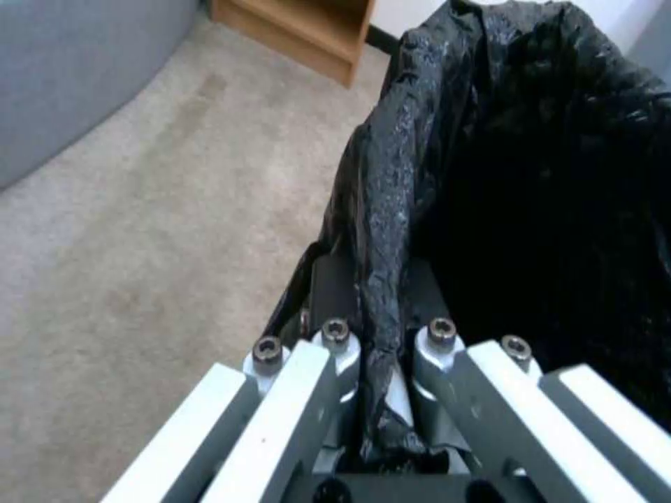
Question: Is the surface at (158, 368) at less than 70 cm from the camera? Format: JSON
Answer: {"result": true}

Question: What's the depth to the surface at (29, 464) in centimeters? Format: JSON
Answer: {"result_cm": 31.5}

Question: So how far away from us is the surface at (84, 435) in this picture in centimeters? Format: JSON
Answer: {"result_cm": 34.0}

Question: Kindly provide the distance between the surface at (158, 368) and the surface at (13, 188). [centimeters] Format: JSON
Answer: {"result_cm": 28.7}

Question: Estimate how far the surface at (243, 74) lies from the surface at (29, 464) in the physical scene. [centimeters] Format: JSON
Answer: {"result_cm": 67.5}

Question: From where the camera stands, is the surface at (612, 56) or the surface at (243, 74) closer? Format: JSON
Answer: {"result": "surface at (612, 56)"}

